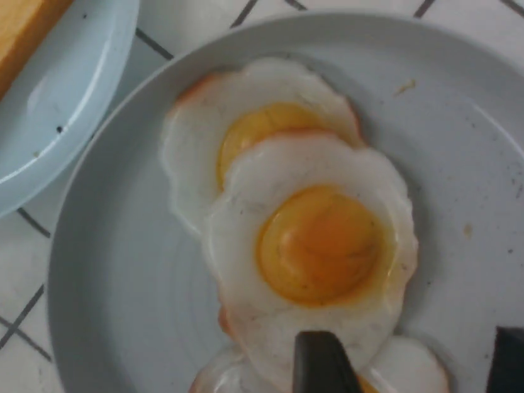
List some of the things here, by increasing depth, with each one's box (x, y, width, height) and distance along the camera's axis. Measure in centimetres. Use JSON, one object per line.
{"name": "fried egg", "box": [202, 131, 216, 261], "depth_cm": 18.1}
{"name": "fried egg", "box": [160, 58, 205, 179], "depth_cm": 19.4}

